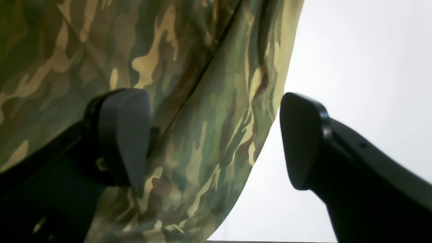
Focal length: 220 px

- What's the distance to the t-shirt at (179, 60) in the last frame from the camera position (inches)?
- 7.8 in
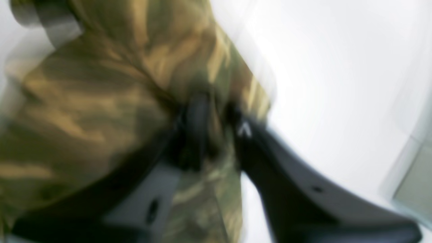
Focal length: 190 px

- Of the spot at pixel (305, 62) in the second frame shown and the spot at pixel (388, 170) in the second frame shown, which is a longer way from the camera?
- the spot at pixel (388, 170) in the second frame shown
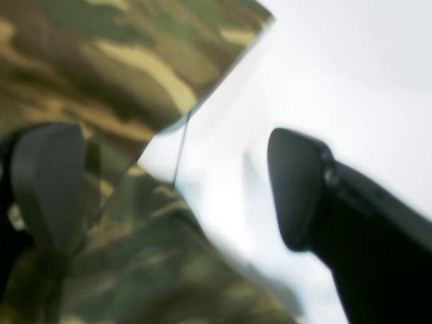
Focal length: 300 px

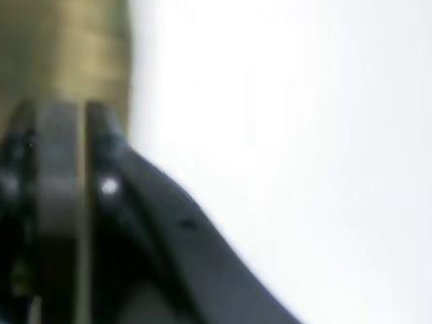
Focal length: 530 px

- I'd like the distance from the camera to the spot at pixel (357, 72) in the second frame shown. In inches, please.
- 10.1 in
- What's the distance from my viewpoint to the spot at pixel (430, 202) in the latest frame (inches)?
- 10.0 in
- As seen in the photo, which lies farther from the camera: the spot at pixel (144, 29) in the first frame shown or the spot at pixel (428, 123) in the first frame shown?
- the spot at pixel (428, 123) in the first frame shown
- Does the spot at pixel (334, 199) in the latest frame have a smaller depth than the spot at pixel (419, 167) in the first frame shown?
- yes
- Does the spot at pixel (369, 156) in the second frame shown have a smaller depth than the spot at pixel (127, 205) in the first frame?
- no
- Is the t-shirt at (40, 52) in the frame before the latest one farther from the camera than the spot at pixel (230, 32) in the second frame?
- no
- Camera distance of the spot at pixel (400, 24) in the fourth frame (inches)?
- 10.0 in
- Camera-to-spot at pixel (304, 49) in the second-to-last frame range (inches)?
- 7.0 in
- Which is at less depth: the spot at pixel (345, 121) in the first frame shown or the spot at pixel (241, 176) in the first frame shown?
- the spot at pixel (241, 176) in the first frame shown
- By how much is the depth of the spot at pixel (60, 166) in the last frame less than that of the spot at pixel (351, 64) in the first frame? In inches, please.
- 6.9 in
